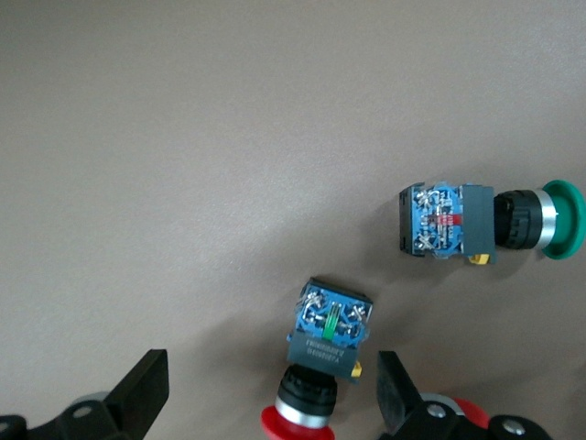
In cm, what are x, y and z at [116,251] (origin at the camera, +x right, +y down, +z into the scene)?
(-10.4, 1.6, 20.6)

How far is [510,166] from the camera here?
0.632 ft

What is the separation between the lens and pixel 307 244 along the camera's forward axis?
0.199 meters

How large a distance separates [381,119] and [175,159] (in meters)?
0.119

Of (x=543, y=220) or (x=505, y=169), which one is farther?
(x=505, y=169)

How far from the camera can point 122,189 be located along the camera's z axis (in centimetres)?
20.6

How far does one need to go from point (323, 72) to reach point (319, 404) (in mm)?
175

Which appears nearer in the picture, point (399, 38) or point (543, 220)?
point (543, 220)

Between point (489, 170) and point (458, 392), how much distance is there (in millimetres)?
123

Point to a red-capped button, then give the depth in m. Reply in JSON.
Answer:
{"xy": [320, 366], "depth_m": 0.169}

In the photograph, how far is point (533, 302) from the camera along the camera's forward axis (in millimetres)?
191

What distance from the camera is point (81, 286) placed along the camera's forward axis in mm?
207

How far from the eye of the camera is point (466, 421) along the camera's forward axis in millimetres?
104

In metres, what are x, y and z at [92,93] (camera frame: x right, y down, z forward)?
(-0.121, -0.077, 0.208)

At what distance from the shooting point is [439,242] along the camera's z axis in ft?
0.549

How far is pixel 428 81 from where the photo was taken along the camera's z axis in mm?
196

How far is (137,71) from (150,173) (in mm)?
61
